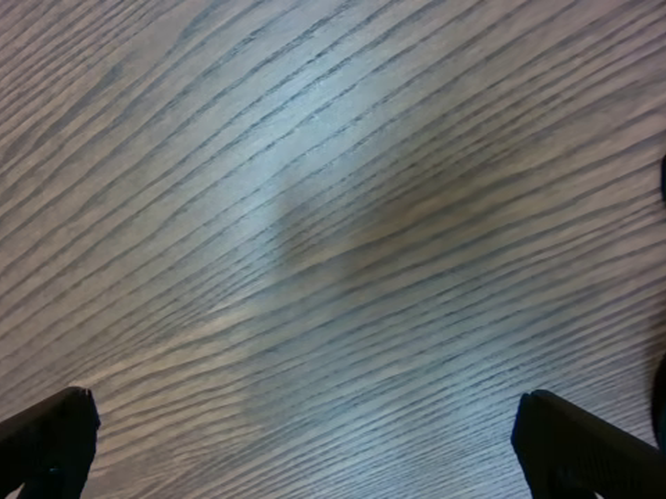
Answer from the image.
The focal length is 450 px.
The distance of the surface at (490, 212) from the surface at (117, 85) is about 18cm.
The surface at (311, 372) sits 22cm from the camera.
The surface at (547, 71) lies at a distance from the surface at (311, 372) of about 17cm.
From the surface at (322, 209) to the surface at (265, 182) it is 3cm.
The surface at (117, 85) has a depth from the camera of 20cm.
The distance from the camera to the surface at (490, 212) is 20cm.
